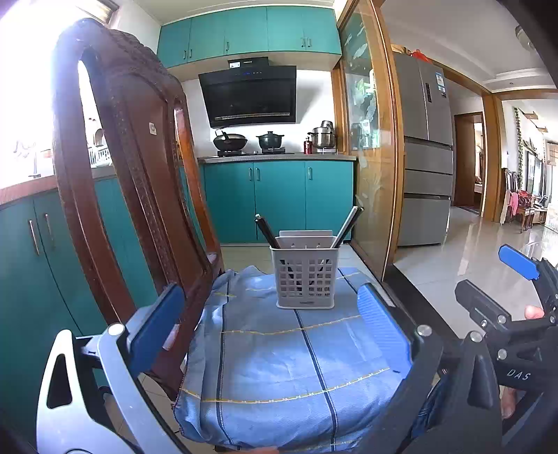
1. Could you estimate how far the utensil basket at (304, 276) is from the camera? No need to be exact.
About 45 centimeters.
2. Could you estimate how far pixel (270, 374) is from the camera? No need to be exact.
About 30 centimeters.
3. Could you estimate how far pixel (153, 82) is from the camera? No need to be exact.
About 31 centimeters.
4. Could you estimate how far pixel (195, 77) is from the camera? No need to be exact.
About 188 centimeters.
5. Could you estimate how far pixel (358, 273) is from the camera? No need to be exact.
About 58 centimeters.
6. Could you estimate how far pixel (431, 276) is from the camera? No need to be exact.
About 124 centimeters.
